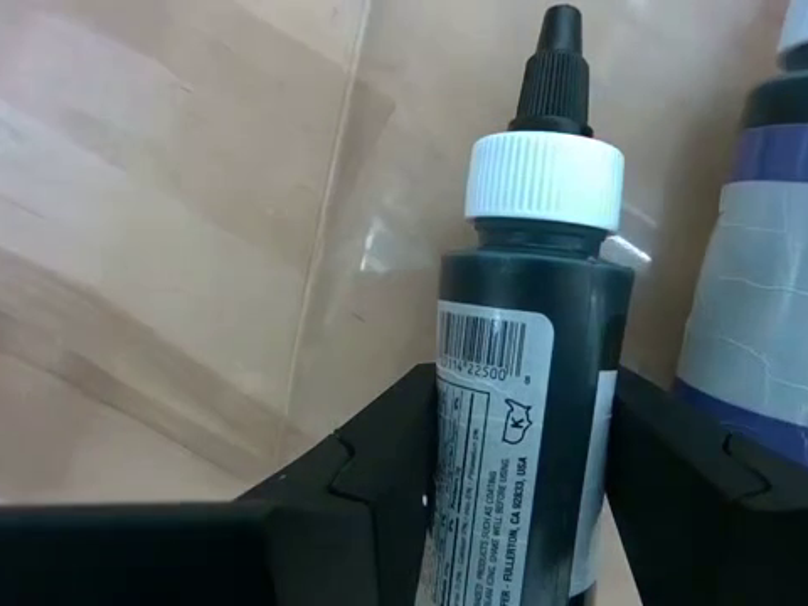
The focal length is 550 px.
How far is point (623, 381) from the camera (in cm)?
9.4
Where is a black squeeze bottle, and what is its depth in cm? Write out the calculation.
Location: (534, 300)
Opposite edges: (440, 300), (625, 315)
Size in the image = √((625 - 440)² + (315 - 300)²) = 186 px
True size ≈ 3.0 cm
Distance = focal length · true size / size in the image = 550 · 3.0 / 186 = 8.9 cm
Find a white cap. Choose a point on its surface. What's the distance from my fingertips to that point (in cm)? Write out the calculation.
Where the fingertips would meet: at (525, 393), depth ≈ 10.9 cm
White cap: at (546, 175), depth ≈ 8.3 cm
Ahead = object depth - fingertip depth = 8.3 - 10.9 = -2.6 cm
Right of the fingertips ≈ 0.1 cm
Down from the fingertips ≈ -3.7 cm
Total distance = √(ahead² + right² + down²) = √((-2.6)² + 0.1² + (-3.7)²) = 4.5 cm
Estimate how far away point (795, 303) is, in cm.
8.8
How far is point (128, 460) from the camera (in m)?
0.130
